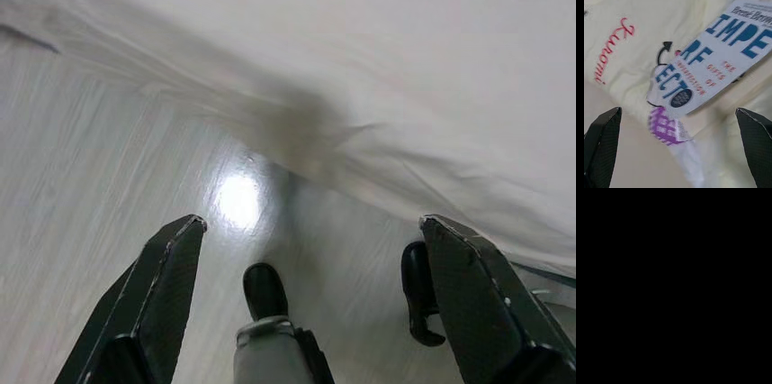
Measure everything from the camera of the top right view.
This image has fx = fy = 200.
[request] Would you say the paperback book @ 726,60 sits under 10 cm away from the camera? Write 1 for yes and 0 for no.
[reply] 0
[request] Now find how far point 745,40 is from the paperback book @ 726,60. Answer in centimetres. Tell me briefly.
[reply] 3.3 cm
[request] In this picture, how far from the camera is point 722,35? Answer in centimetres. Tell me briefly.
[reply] Roughly 28.2 cm from the viewpoint.
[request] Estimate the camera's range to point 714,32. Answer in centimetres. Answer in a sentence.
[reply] I'd estimate 29.6 cm.
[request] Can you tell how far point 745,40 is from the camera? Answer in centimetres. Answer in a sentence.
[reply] I'd estimate 25.1 cm.
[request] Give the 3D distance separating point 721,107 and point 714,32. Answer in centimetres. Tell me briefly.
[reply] ~11.7 cm
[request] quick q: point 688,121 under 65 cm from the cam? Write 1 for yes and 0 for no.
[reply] 1
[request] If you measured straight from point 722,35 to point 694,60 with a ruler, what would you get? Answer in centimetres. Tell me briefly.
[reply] Around 5.2 cm, point to point.
